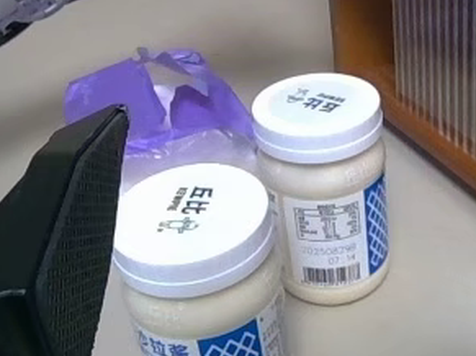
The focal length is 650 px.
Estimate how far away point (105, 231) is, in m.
0.094
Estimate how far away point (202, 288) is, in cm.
20.4
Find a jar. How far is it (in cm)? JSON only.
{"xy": [197, 257], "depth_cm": 20.2}
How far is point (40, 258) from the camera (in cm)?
7.1
